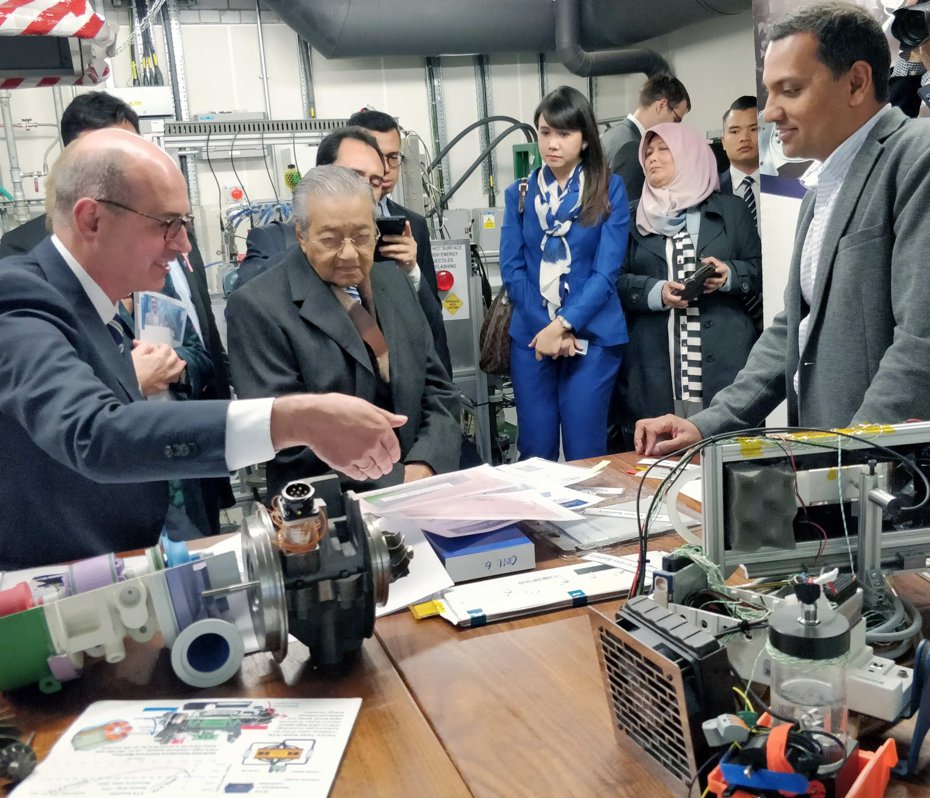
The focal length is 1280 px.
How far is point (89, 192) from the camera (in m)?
1.900
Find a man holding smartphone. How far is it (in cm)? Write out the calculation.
Pixel: (392, 207)
Edges: (373, 111), (436, 297)
Size in the image = sqrt((436 - 373)^2 + (297 - 111)^2) = 196 px
Physical size: about 46.9 cm
Depth = focal length * physical size / size in the image = 1280 * 46.9 / 196 = 306.3 cm
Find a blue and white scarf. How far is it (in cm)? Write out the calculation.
Pixel: (556, 231)
Edges: (550, 317), (577, 165)
Size in the image = sqrt((577 - 550)^2 + (317 - 165)^2) = 154 px
Physical size: about 39.1 cm
Depth = focal length * physical size / size in the image = 1280 * 39.1 / 154 = 325.0 cm
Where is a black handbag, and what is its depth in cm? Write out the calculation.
Pixel: (498, 321)
Edges: (491, 373), (524, 178)
Size in the image = sqrt((524 - 491)^2 + (373 - 178)^2) = 198 px
Physical size: about 52.2 cm
Depth = focal length * physical size / size in the image = 1280 * 52.2 / 198 = 337.5 cm
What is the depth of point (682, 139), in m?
3.219
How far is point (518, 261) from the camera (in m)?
3.328
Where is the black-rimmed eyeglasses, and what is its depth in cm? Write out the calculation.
Pixel: (168, 225)
Edges: (97, 200), (189, 229)
Size in the image = sqrt((189 - 97)^2 + (229 - 200)^2) = 96 px
Physical size: about 14.8 cm
Depth = focal length * physical size / size in the image = 1280 * 14.8 / 96 = 197.3 cm
